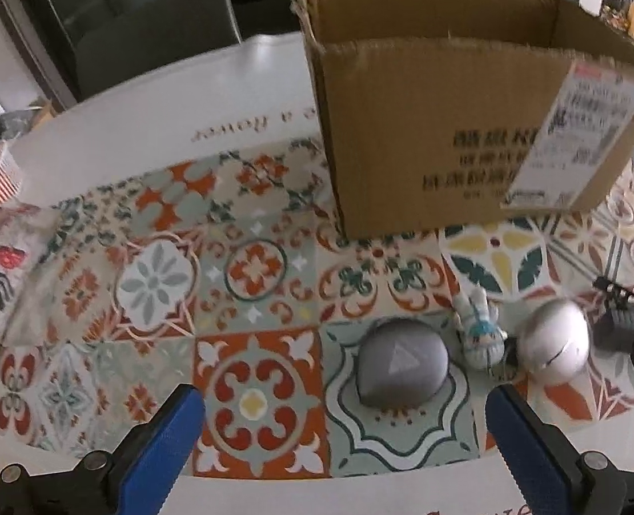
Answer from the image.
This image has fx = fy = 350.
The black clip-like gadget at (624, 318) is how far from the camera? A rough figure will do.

Roughly 17 cm

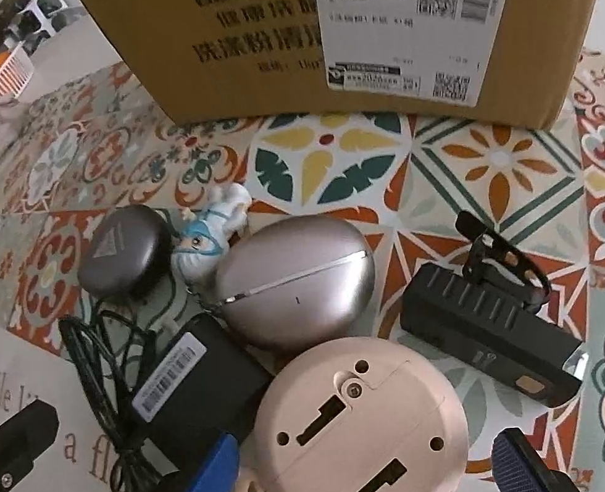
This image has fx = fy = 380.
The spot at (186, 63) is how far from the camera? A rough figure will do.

Roughly 19 cm

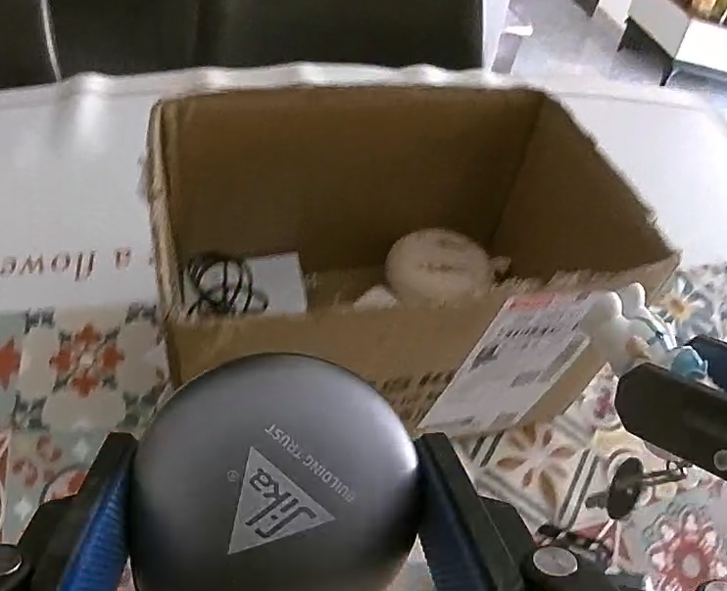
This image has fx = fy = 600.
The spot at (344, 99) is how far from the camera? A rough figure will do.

Roughly 32 cm

